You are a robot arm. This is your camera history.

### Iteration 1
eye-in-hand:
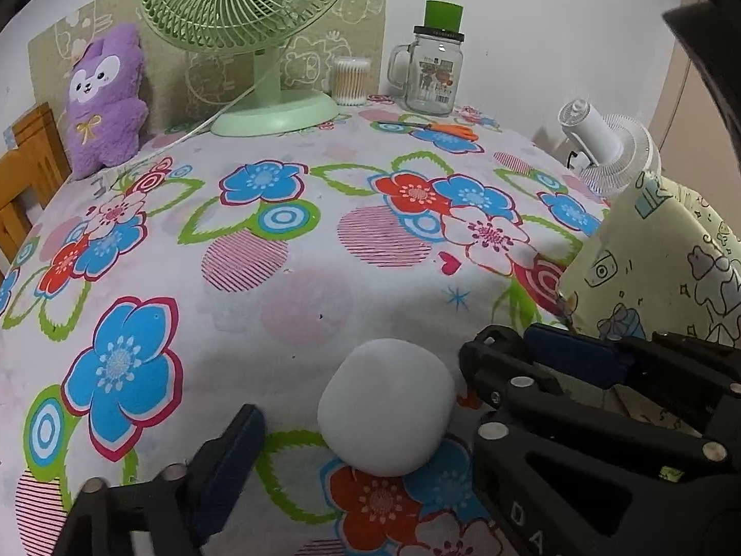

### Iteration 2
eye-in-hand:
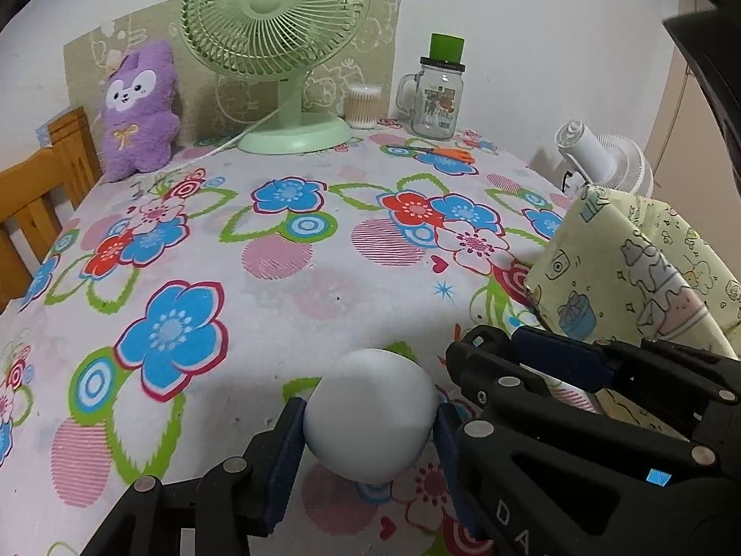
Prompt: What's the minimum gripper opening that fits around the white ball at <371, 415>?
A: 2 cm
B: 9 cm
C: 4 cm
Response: C: 4 cm

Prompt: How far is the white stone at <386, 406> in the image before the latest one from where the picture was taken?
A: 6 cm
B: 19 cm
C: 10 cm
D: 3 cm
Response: C: 10 cm

